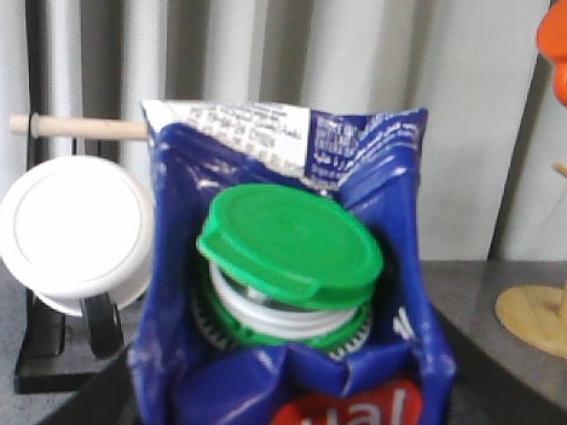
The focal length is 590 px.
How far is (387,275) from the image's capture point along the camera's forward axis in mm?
98

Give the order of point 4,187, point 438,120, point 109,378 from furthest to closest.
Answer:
point 438,120 → point 4,187 → point 109,378

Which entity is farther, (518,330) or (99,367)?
(518,330)

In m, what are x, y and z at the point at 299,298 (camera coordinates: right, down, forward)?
(0.002, 0.012, 0.083)

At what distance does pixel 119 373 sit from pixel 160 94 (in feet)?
1.583

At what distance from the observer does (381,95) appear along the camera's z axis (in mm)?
607

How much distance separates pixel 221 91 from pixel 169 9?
0.283 feet

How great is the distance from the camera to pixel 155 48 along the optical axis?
1.710ft

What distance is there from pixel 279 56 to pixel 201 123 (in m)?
0.508

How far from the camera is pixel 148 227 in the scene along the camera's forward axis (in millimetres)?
354

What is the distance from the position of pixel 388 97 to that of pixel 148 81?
0.254 meters

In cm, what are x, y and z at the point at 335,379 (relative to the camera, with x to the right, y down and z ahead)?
(0.7, 2.3, 8.2)

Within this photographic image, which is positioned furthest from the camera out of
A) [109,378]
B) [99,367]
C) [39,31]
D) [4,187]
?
[4,187]

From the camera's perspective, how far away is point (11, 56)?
1.661 feet

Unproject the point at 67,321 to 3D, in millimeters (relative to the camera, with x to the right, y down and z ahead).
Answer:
(-173, 87, 489)

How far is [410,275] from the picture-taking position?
0.093m

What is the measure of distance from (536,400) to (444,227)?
0.627 meters

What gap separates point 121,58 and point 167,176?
48.3 centimetres

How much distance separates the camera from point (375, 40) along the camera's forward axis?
1.839ft

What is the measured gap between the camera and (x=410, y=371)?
89mm

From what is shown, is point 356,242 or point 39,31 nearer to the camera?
point 356,242

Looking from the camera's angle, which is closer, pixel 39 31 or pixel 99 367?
pixel 99 367

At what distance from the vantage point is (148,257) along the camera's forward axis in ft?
1.182
